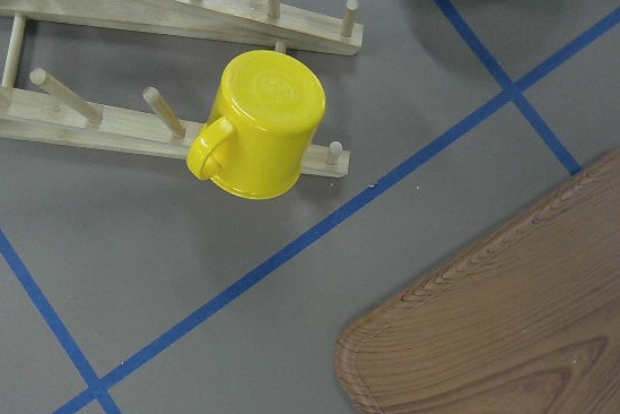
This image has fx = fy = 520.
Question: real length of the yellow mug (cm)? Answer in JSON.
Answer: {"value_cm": 9.5}

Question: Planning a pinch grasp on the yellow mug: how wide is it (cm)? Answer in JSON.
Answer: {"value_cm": 6.5}

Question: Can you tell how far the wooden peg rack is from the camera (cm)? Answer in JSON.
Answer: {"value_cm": 35.2}

